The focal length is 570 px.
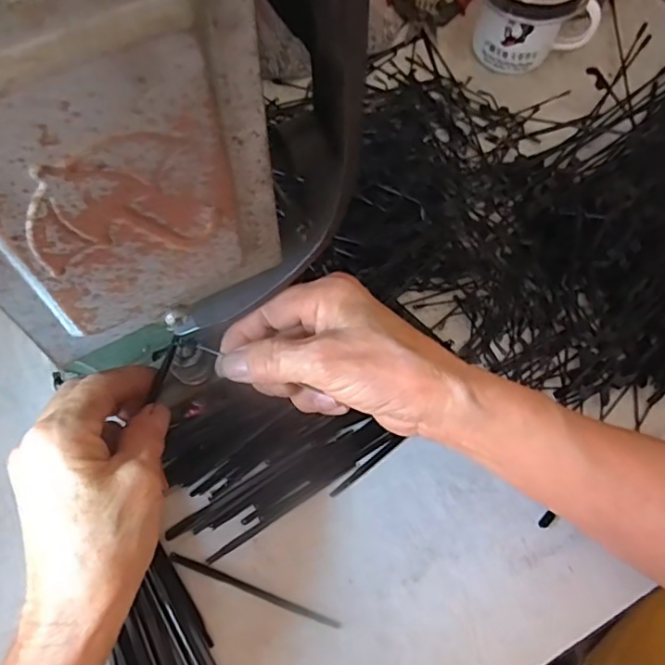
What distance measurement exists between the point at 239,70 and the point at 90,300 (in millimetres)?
79

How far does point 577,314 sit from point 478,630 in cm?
20.5

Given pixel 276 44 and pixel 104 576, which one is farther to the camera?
pixel 276 44

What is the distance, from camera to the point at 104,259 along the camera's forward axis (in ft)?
0.540

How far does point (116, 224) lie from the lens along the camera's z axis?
157 mm

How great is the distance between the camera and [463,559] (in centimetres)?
30.9

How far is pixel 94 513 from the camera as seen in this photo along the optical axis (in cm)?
21.1

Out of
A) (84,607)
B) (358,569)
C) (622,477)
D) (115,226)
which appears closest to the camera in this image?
(115,226)

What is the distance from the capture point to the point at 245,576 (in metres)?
0.304

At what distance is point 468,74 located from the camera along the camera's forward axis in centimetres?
47.4

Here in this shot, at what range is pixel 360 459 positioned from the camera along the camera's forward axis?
326 millimetres

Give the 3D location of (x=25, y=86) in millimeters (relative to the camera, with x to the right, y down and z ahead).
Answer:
(-61, -48, 117)

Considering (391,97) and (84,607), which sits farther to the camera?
(391,97)

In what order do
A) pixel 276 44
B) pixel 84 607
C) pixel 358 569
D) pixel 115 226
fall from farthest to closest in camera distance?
pixel 276 44 > pixel 358 569 > pixel 84 607 > pixel 115 226

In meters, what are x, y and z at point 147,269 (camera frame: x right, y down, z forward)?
(-0.057, -0.019, 0.178)

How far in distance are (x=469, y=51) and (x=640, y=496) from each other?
380 mm

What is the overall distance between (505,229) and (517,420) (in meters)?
0.192

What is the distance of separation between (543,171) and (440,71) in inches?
5.04

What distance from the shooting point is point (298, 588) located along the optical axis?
0.994 feet

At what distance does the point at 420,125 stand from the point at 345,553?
1.032 feet

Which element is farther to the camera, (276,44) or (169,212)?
(276,44)

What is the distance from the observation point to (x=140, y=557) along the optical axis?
0.219m

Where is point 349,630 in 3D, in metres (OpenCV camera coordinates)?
(0.009, 0.160, 0.293)
